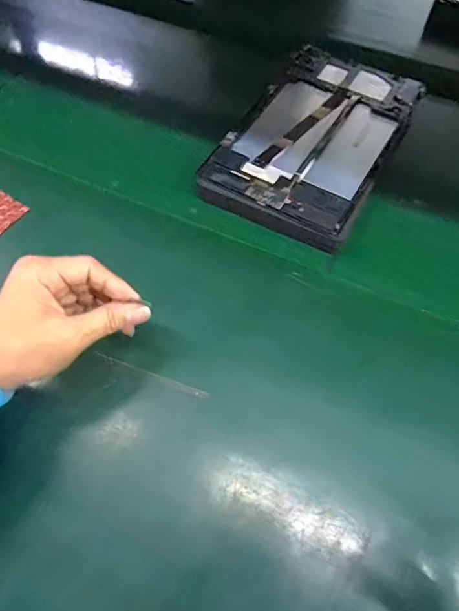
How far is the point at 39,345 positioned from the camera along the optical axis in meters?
0.273

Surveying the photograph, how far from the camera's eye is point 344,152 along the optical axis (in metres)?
0.431

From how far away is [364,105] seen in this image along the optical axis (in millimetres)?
465

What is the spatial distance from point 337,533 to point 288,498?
1.56 inches

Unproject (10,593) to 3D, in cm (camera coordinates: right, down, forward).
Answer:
(-15.0, 19.8, 29.6)

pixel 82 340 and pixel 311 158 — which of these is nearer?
pixel 82 340

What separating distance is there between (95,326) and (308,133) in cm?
30.0

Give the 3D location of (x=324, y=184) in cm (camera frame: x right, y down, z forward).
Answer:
(9.0, -11.5, 40.8)

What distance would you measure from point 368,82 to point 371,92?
0.017 m

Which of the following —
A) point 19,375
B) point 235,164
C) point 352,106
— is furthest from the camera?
point 352,106

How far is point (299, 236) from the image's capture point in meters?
0.395

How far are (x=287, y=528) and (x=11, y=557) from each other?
197 mm

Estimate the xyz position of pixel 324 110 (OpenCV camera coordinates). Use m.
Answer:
(0.101, -0.208, 0.460)

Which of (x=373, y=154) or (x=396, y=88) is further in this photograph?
(x=396, y=88)

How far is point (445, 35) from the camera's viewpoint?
1.925ft

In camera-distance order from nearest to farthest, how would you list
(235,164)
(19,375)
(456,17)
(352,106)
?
1. (19,375)
2. (235,164)
3. (352,106)
4. (456,17)

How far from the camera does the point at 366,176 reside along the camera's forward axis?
0.416 metres

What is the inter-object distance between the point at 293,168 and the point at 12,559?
1.303 ft

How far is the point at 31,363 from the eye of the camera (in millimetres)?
273

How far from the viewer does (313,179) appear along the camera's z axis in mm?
411

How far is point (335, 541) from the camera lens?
0.295 metres

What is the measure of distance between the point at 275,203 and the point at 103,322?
0.651ft
